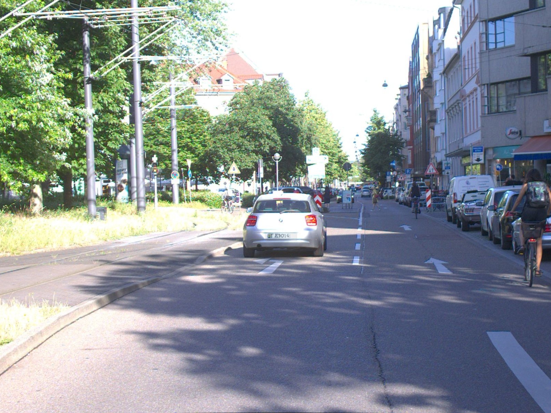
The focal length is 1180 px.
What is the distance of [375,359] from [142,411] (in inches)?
126

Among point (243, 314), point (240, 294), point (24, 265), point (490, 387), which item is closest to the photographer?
point (490, 387)

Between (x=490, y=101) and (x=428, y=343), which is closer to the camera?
(x=428, y=343)

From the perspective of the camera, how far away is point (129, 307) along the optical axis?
50.3 feet

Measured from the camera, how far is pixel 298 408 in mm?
8240

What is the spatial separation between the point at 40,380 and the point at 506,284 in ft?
34.6

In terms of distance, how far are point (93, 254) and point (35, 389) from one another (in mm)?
18482

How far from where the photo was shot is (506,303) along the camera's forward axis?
15.5 meters

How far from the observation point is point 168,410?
8127 mm

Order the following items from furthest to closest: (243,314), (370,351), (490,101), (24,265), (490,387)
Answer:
(490,101)
(24,265)
(243,314)
(370,351)
(490,387)

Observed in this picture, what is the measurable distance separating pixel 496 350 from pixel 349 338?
172cm

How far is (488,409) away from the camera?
8.22 m

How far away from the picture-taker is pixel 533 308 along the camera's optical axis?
48.8ft

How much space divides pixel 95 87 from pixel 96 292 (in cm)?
2634

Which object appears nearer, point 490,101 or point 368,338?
point 368,338

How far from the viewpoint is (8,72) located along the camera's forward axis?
3271 cm

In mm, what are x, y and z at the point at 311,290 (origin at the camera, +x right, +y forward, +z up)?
(531, 17616, -1251)

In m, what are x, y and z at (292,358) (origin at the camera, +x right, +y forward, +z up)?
(0.15, 10.67, -1.36)

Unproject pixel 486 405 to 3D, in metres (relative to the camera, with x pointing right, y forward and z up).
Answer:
(1.50, 8.39, -1.41)

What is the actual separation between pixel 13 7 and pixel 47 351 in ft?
73.6

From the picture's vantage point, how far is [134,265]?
23251mm

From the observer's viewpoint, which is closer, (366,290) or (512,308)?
(512,308)

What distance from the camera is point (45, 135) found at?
109 feet
